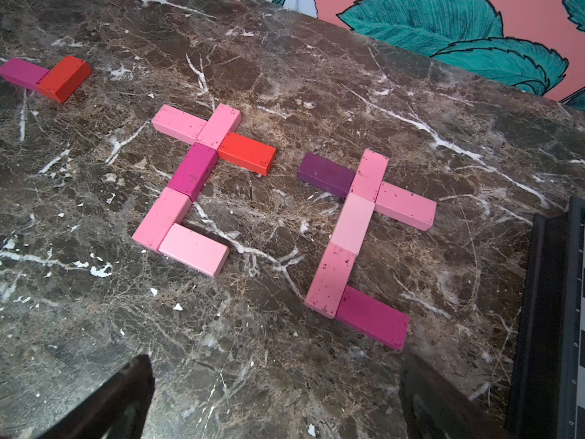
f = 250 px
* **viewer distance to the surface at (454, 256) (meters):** 0.27
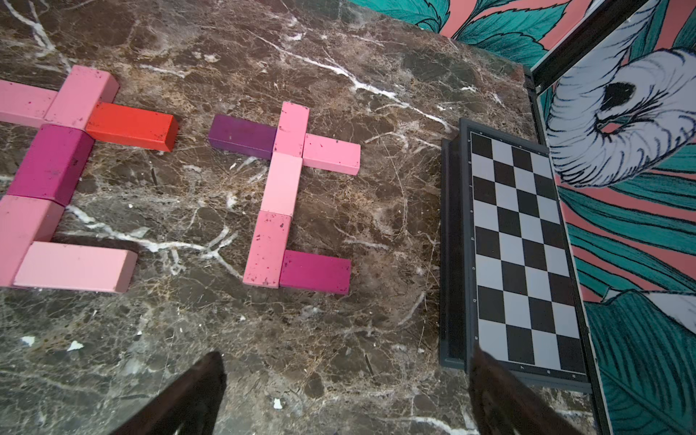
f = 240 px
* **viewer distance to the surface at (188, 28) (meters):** 0.28
